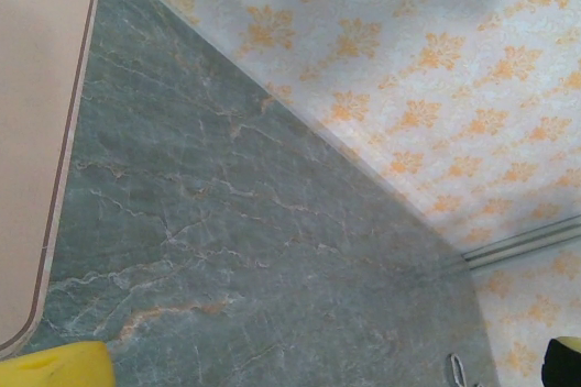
the pink tin at pixel (19, 134) up/down offset (gripper frame) ... Up: 1 inch
the pink tin at pixel (19, 134) lateral position vs fingertips ... Left: 4 inches
remaining gripper advance to the pink tin at pixel (19, 134) ... 3 inches
